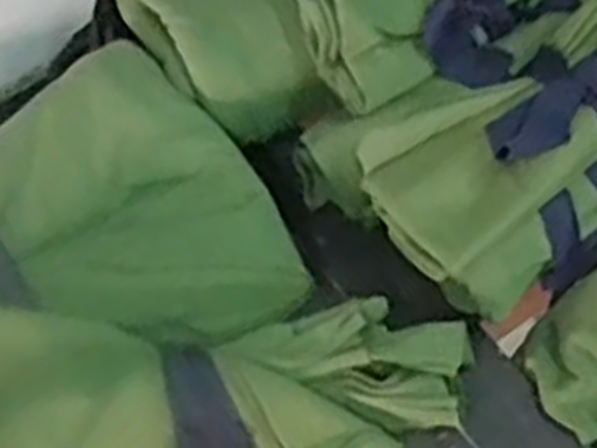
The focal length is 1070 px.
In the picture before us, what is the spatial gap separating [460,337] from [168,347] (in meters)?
0.17

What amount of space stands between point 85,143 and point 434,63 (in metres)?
0.22

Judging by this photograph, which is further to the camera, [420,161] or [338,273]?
[338,273]

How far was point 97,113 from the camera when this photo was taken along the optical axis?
65.6 cm

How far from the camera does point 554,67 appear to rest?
625mm

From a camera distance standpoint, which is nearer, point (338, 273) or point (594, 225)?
point (594, 225)

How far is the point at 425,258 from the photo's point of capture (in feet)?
1.99

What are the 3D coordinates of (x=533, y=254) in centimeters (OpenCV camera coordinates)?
(14.0, 1.8, 62.1)

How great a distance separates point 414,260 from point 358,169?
68 mm

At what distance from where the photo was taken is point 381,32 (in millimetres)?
661

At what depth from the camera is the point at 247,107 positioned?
67.5cm

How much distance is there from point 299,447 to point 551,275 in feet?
0.62

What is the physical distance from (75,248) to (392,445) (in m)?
0.21

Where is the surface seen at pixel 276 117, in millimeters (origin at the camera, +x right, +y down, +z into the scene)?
(-12, -66, 679)

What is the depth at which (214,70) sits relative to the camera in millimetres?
670

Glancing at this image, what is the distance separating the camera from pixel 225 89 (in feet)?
2.20

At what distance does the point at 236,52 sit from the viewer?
67.1 cm

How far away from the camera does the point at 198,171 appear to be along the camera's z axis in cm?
64.8

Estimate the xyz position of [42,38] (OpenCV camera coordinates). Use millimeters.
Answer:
(-175, -128, 781)

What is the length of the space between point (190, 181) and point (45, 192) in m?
0.08
